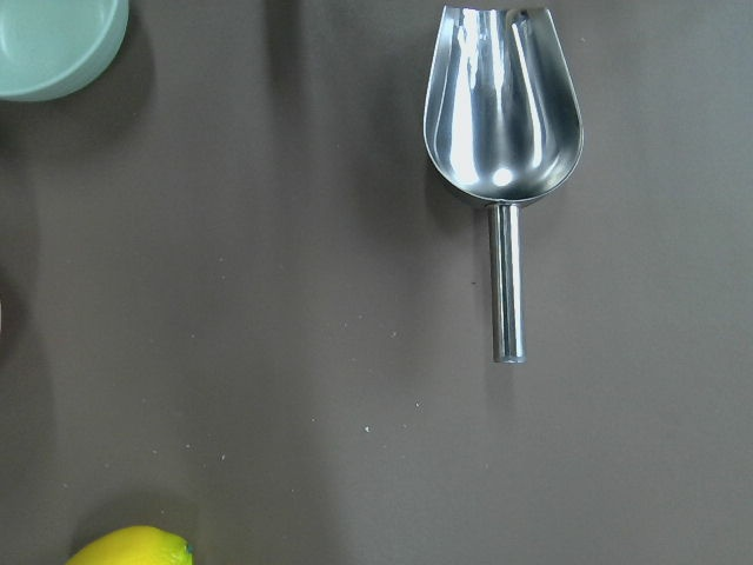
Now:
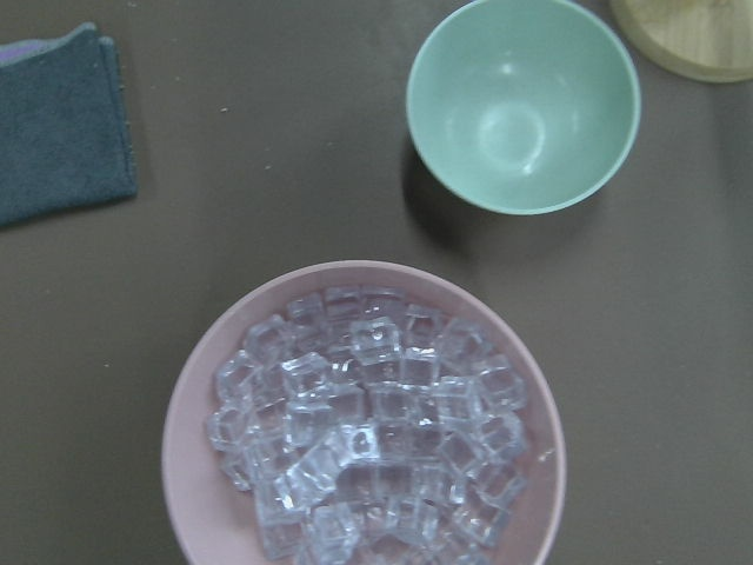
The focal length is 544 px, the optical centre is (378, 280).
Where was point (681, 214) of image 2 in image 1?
[228, 111]
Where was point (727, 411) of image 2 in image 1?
[263, 301]
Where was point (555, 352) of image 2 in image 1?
[101, 246]
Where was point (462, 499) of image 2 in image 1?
out of view
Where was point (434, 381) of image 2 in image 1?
out of view
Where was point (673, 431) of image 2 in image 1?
[211, 321]
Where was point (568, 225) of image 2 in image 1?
[118, 121]
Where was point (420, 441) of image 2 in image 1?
out of view
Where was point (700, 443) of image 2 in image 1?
[237, 331]
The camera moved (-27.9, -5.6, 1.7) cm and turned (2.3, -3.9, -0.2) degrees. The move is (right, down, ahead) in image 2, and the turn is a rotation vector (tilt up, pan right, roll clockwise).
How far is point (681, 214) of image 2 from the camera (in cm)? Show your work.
In image 1: (228, 111)
Lens distortion: small
With the camera's turn undone = (228, 111) rotated by (-2.3, 3.9, 0.2) degrees = (269, 137)
Parallax in x = 269 - 681 = -412 px
Pixels from centre = 269 - 378 = -109 px
Depth = (focal length * move right - pixels from centre * move ahead) / parallax = (544 * (-27.9) - (-109) * 1.7) / (-412) = (-15177.6 - (-185.3)) / (-412) = -14992.3 / (-412) = 36.4 cm
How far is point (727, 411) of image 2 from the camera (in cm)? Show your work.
In image 1: (263, 301)
Lens distortion: small
With the camera's turn undone = (263, 301) rotated by (-2.3, 3.9, 0.2) degrees = (301, 322)
Parallax in x = 301 - 727 = -426 px
Pixels from centre = 301 - 378 = -77 px
Depth = (focal length * move right - pixels from centre * move ahead) / parallax = (544 * (-27.9) - (-77) * 1.7) / (-426) = (-15177.6 - (-130.9)) / (-426) = -15046.7 / (-426) = 35.3 cm
